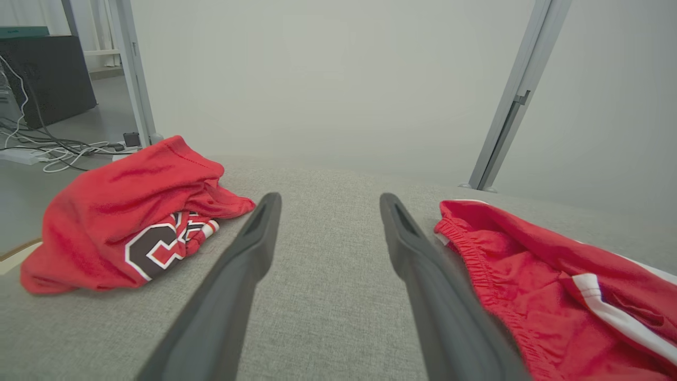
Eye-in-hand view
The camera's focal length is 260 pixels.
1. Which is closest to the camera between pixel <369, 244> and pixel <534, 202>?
pixel <369, 244>
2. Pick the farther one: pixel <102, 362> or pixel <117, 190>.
pixel <117, 190>
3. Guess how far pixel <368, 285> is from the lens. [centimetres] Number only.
22.9
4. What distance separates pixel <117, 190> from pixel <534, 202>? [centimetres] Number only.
54.2
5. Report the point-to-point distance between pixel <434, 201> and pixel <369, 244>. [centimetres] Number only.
15.1
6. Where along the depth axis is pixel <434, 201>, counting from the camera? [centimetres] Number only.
37.5
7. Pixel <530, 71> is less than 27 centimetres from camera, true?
No
